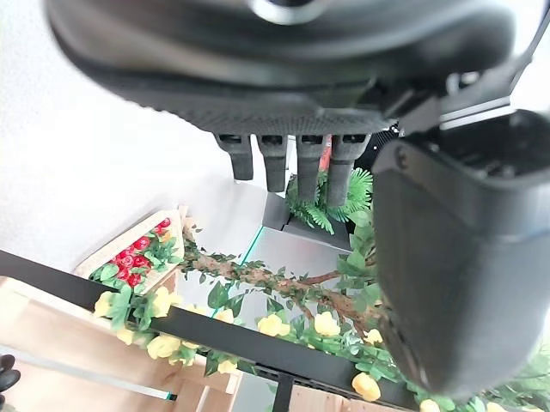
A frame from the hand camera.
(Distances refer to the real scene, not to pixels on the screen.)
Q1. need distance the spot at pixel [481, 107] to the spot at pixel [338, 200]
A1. 12.1 cm

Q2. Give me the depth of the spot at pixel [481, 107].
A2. 5.5 cm

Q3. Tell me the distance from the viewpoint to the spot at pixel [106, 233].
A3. 89.3 cm

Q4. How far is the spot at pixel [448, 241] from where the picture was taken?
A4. 6.2 cm

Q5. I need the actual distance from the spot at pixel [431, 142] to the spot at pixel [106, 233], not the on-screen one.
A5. 105.9 cm

